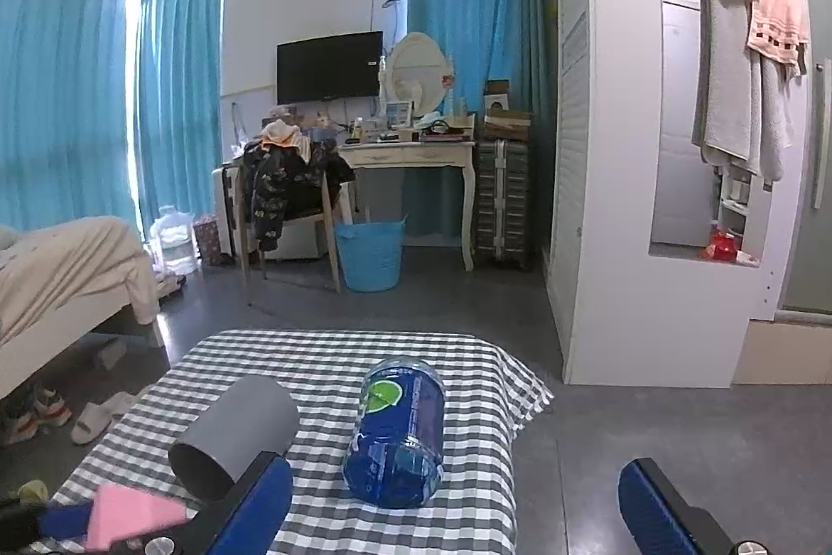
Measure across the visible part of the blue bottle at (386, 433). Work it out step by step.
Physical size ≈ 6.2 cm
Edges: (354, 432), (444, 435)
Size in pixels = √((444 - 354)² + (435 - 432)²) = 90 px
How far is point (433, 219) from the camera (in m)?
2.689
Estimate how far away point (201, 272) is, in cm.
246.1
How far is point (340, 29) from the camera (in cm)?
222.5
